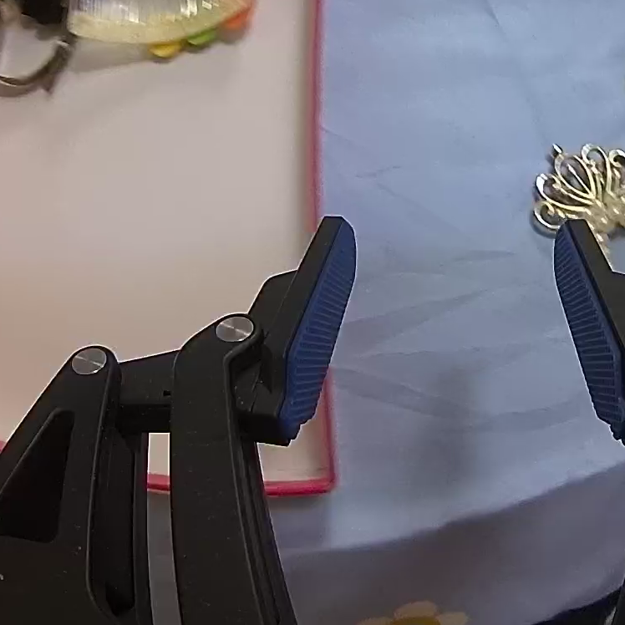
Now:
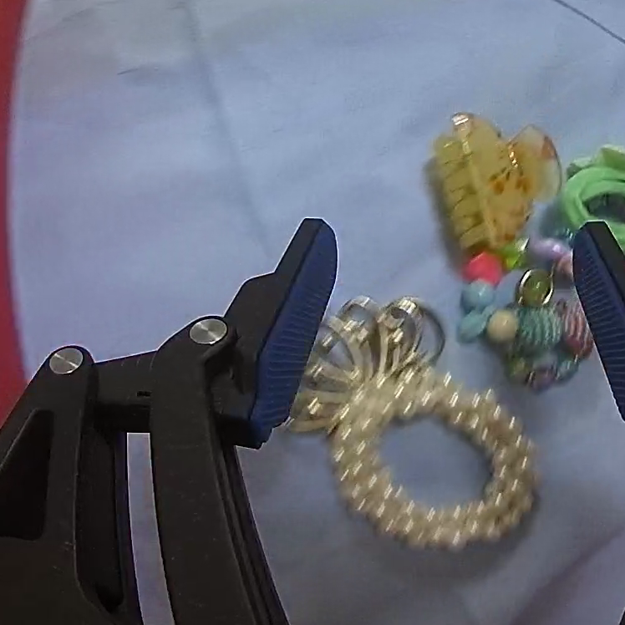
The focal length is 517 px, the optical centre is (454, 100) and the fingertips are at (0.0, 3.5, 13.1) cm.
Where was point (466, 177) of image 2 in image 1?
out of view
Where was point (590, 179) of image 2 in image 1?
out of view
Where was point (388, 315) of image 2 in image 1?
[612, 160]
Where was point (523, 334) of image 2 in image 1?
out of view
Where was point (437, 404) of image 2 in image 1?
out of view
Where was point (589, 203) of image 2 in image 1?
out of view
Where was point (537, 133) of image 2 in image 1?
out of view
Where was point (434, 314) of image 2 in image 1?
out of view
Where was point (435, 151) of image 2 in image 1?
out of view
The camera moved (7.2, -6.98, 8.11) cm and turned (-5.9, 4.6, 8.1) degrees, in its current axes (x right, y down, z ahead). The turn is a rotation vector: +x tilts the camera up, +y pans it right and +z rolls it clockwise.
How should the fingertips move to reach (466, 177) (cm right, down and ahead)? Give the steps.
In image 1: out of view, so can't triangulate
Estimated depth ≈ 15.5 cm
Right of the camera = (x - centre x) * depth / focal length = (466 - 454) * 15.5 / 517 = 0.4 cm
Down from the camera = (y - centre y) * depth / focal length = (177 - 100) * 15.5 / 517 = 2.3 cm
From the fingertips = (right, down, depth) - fingertips = (0.4, 2.3, 15.5) - (0.0, 3.5, 13.1) = (0.4, -1.2, 2.4) cm
Between the fingers? no
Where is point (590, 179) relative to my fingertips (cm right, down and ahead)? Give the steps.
In image 1: out of view, so can't triangulate
Estimated depth ≈ 16.5 cm
Right of the camera ≈ 4.5 cm
Down from the camera ≈ 2.6 cm
From the fingertips = (right, down, depth) - fingertips = (4.5, 2.6, 16.5) - (0.0, 3.5, 13.1) = (4.5, -0.9, 3.4) cm
Between the fingers? no
